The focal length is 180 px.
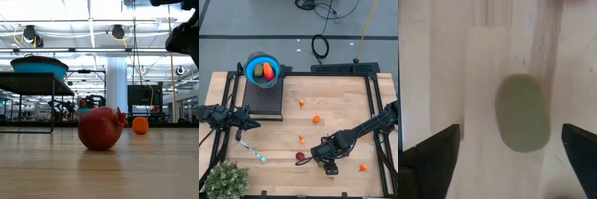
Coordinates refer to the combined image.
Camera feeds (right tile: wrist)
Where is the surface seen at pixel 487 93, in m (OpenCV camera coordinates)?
(-0.012, -0.007, 0.198)

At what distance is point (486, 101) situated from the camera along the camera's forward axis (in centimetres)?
20.0

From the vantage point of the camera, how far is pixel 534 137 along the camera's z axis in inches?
7.59

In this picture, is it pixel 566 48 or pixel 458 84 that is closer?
pixel 566 48

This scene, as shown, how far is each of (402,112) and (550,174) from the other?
0.661ft

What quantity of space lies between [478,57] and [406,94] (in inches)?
4.36

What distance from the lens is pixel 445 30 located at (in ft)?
0.649

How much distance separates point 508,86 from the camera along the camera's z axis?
19.0 cm

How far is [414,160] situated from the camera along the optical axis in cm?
6.1

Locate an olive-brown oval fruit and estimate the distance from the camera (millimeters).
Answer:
(522,114), 192 millimeters

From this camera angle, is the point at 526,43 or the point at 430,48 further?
the point at 430,48

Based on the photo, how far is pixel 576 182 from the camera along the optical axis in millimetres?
189

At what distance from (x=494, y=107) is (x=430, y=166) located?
0.135m

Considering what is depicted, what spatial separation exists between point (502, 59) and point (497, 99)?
44mm

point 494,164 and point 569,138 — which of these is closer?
point 569,138

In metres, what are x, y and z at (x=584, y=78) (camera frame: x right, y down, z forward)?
(0.082, -0.020, 0.170)

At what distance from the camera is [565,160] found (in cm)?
18.8

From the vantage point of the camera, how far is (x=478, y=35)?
189mm
